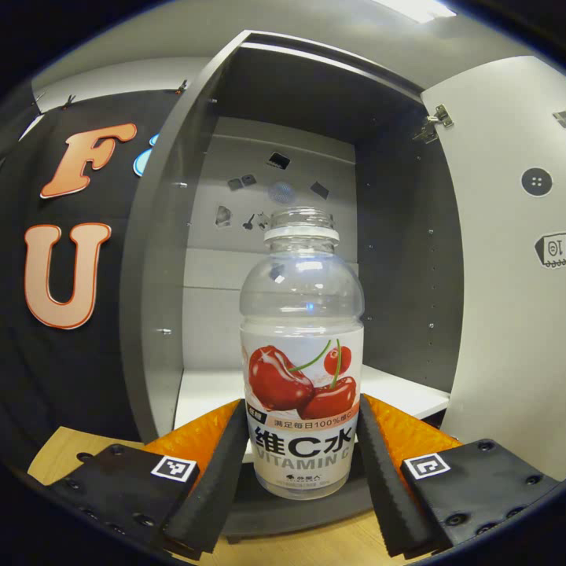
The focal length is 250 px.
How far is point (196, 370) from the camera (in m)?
0.41
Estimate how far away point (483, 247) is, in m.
0.25
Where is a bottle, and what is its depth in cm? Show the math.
Location: (303, 295)
Edge pixels: (242, 353), (362, 353)
Span in the image = 362 - 242 = 120 px
Real span ≈ 5.4 cm
Depth = focal length * real span / span in the image = 250 * 5.4 / 120 = 11.2 cm
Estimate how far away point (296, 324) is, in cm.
10.1
